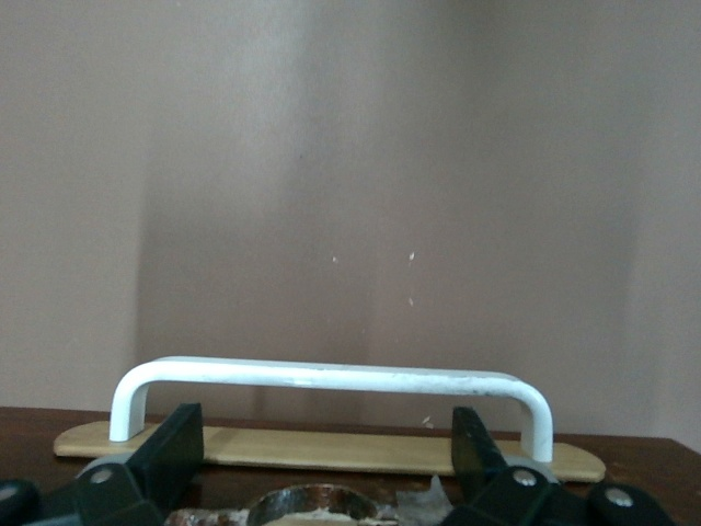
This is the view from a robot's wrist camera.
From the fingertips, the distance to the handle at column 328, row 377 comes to 0.022 meters.
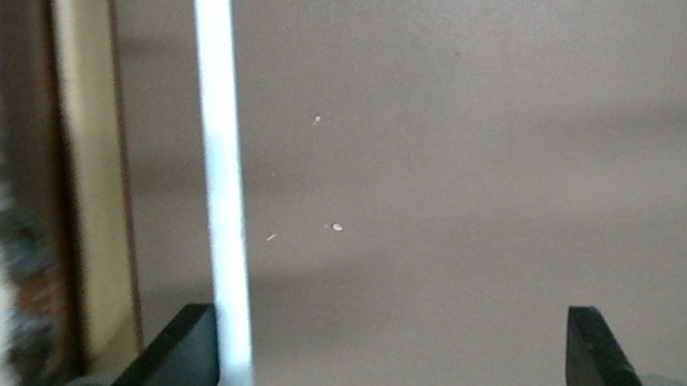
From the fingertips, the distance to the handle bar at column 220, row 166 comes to 0.071 meters.
